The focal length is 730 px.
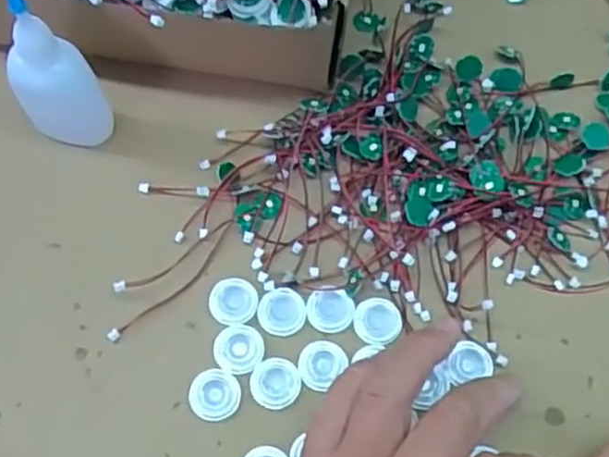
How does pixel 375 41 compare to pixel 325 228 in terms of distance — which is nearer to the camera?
pixel 325 228

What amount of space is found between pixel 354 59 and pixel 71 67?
14.6cm

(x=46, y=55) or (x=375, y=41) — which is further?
(x=375, y=41)

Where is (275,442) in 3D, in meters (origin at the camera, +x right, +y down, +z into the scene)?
(-0.013, 0.096, 0.329)

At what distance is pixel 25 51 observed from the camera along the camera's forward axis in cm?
32.0

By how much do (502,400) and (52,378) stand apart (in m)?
0.201

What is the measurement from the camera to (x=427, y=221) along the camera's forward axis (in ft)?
1.160

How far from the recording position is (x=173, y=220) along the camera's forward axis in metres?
0.367

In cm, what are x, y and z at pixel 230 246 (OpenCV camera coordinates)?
(-3.6, 0.9, 36.1)

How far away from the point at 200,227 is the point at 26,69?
0.106m

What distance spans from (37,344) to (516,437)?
22.5 centimetres

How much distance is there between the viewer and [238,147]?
0.378 metres

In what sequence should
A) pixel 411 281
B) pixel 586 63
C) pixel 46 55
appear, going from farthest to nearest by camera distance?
pixel 586 63 > pixel 411 281 > pixel 46 55

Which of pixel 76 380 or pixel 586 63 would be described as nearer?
pixel 76 380

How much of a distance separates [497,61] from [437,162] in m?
0.076

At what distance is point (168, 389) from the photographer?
339 mm

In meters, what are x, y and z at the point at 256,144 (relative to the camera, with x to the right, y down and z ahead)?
(-0.025, -0.043, 0.379)

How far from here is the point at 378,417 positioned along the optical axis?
285mm

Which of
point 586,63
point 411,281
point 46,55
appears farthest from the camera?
point 586,63

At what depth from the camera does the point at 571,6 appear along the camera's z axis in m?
0.424

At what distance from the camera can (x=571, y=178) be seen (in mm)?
375

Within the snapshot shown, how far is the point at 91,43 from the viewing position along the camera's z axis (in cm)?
36.6

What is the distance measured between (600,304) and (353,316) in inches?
4.82
